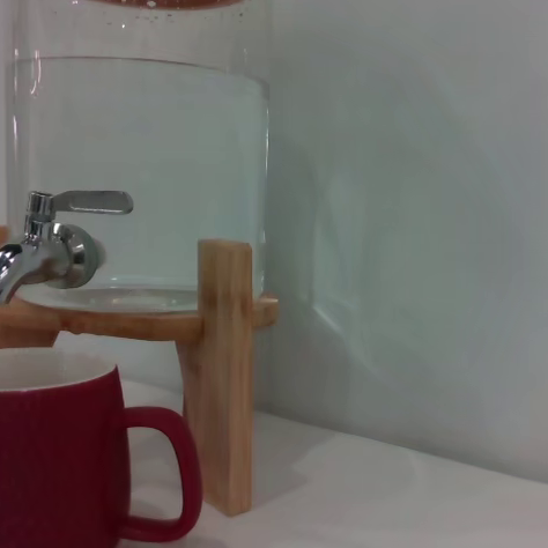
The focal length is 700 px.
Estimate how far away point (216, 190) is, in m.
0.39
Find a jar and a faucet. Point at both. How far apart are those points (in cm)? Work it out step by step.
Jar: pixel (141, 91), depth ≈ 36.6 cm
Faucet: pixel (57, 253), depth ≈ 35.0 cm
Gap across the image ≈ 9.3 cm
Depth gap = 36.6 - 35.0 = 1.6 cm
Straight-line distance = √(gap across the image² + depth gap²) = √(9.3² + 1.6²) = 9.4 cm
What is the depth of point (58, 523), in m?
0.29
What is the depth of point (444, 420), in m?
0.47
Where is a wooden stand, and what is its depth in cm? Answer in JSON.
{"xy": [213, 337], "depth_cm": 36.9}
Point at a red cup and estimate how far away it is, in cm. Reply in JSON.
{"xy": [34, 421], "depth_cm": 27.9}
